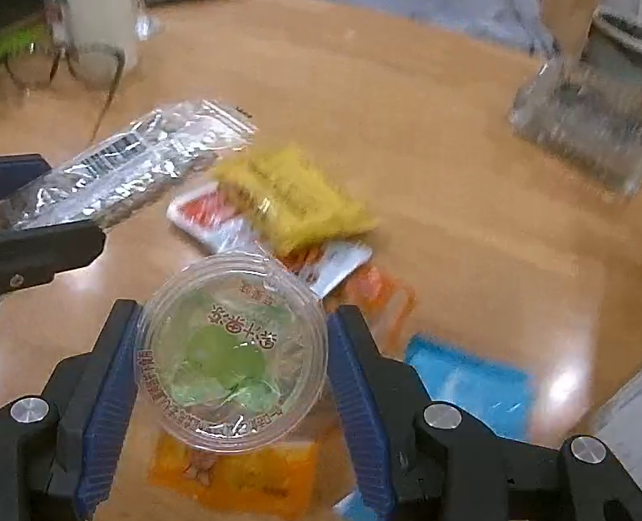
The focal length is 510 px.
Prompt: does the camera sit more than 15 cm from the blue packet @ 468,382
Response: Yep

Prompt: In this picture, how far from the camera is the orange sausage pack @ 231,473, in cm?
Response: 22.2

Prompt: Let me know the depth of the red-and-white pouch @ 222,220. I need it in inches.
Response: 13.3

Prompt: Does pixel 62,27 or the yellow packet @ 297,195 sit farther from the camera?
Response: pixel 62,27

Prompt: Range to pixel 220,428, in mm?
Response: 116

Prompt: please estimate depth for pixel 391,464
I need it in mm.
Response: 78

